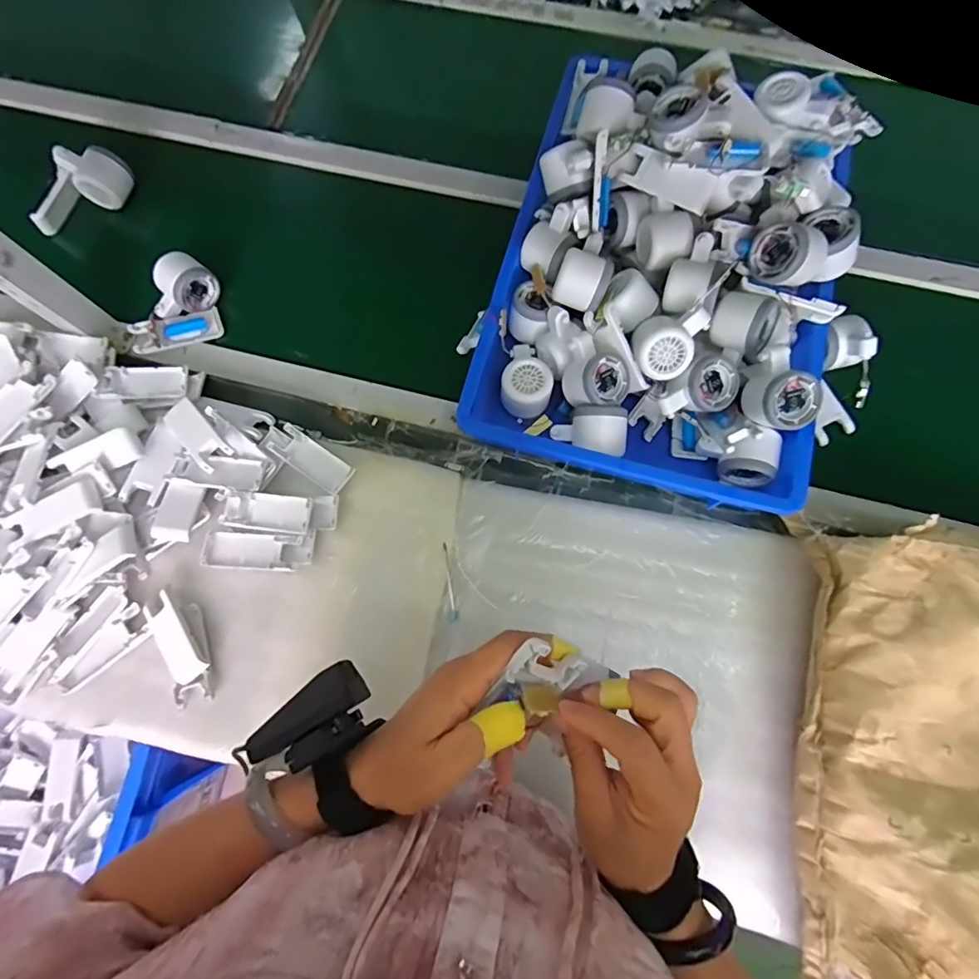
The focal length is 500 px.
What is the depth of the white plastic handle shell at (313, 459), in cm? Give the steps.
Edge pixels: (265, 483), (347, 483)
Physical size ≈ 9.6 cm
Size in pixels = 347 − 265 = 82 px
Distance from the camera = focal length × physical size ÷ size in pixels = 500 × 9.6 ÷ 82 = 58.5 cm
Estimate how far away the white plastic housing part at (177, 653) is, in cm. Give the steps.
Edge pixels: (165, 589), (206, 699)
Physical size ≈ 12.5 cm
Size in pixels = √((206 − 165)² + (699 − 589)²) = 117 px
Distance from the camera = focal length × physical size ÷ size in pixels = 500 × 12.5 ÷ 117 = 53.4 cm
